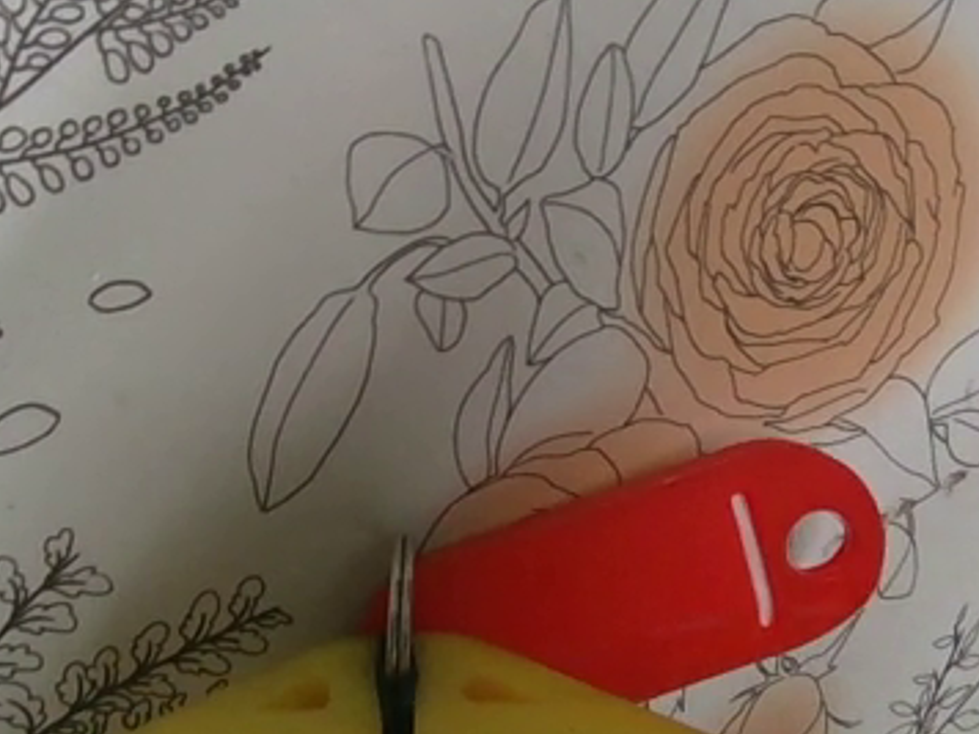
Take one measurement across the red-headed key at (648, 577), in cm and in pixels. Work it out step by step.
Physical size ≈ 1.9 cm
Opposite edges: (619, 489), (685, 684)
Apparent size = sqrt((685 - 619)^2 + (684 - 489)^2) = 206 px
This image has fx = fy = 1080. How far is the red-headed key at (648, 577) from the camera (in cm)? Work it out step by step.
Distance = focal length * physical size / apparent size = 1080 * 1.9 / 206 = 10.0 cm
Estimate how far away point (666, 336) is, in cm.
9.9
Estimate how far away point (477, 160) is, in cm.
8.9
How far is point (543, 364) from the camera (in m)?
0.096
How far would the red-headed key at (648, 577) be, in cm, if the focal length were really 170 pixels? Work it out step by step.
Distance = focal length * physical size / apparent size = 170 * 1.9 / 206 = 1.6 cm
